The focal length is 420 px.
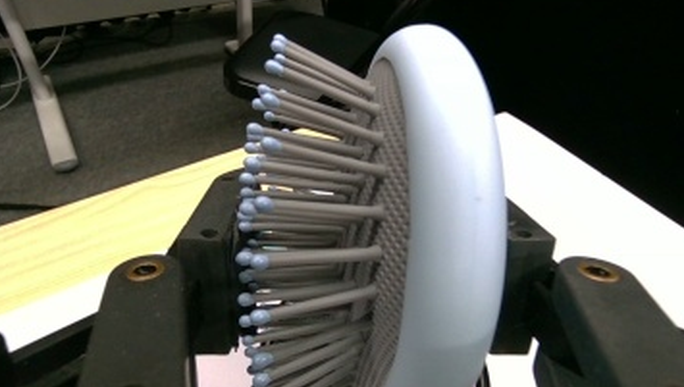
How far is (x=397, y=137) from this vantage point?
0.081m

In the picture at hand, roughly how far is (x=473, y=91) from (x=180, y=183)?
0.343m

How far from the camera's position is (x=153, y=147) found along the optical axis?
1.285 meters

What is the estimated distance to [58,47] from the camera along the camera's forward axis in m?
1.559

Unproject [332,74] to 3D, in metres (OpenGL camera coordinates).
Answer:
(-0.002, 0.025, -0.089)

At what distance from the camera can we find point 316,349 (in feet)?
0.275

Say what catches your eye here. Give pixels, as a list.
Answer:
- hairbrush (415,241)

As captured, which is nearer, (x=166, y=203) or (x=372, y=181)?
(x=372, y=181)

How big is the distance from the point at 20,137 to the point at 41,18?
36.7cm

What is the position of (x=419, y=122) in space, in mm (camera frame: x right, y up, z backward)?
(13, 12, -72)

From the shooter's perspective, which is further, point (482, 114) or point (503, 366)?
point (503, 366)

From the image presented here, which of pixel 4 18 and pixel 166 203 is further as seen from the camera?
pixel 4 18

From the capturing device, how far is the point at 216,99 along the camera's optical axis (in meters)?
1.504

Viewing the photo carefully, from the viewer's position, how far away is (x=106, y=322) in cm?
5.9

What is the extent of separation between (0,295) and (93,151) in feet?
3.661

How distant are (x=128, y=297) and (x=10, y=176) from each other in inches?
54.73

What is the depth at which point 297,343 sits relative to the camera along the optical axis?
0.271 feet

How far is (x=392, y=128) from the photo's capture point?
8.3 centimetres
